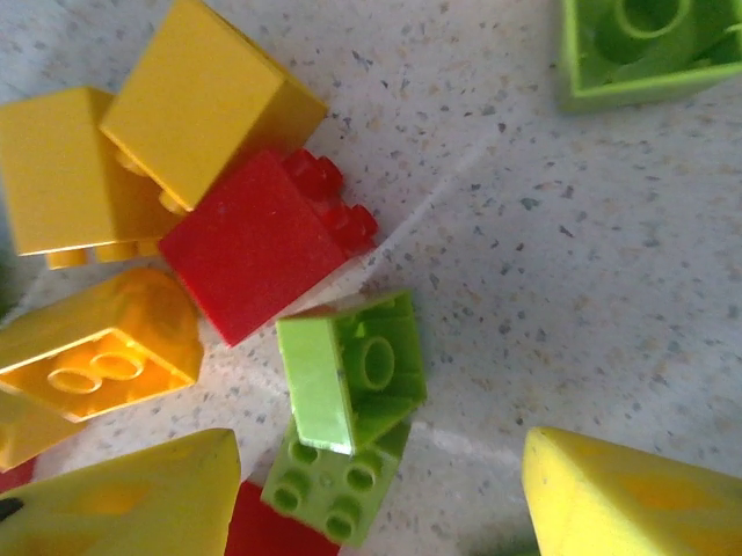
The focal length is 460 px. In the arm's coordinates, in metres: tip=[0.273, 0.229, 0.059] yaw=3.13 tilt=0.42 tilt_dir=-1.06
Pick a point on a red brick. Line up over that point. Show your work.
Red brick: at (255, 243)
Going straight down, the gripper lands at: (398, 411)
Offset right in the image ≈ -0.030 m
Offset up in the image ≈ 0.043 m
Image right, in the arm's axes = (cos(yaw), sin(yaw)) = (cos(3.13), sin(3.13)) = (-1.000, 0.012)
Image up, in the arm's axes = (-sin(yaw), cos(yaw)) = (-0.012, -1.000)
Move = offset right * image right + offset up * image up = -0.030 * (-1.000, 0.012) + 0.043 * (-0.012, -1.000) = (0.029, -0.043) m
Goal = tip + move = (0.273, 0.229) + (0.029, -0.043) = (0.302, 0.186) m
Length of the move = sqrt(0.029^2 + (-0.043)^2) = 0.052 m
Lined up to begin with (within 0.02 m)? 0.052 >= 0.02, so no
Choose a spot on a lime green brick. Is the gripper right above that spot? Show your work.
Lime green brick: at (355, 371)
Going straight down, the gripper lands at: (398, 411)
Offset right in the image ≈ -0.008 m
Offset up in the image ≈ 0.012 m
Image right, in the arm's axes = (cos(yaw), sin(yaw)) = (cos(3.13), sin(3.13)) = (-1.000, 0.012)
Image up, in the arm's axes = (-sin(yaw), cos(yaw)) = (-0.012, -1.000)
Move = offset right * image right + offset up * image up = -0.008 * (-1.000, 0.012) + 0.012 * (-0.012, -1.000) = (0.008, -0.012) m
Goal = tip + move = (0.273, 0.229) + (0.008, -0.012) = (0.281, 0.217) m
Length of the move = sqrt(0.008^2 + (-0.012)^2) = 0.014 m
Lined up (within 0.02 m)? 0.014 < 0.02, so yes
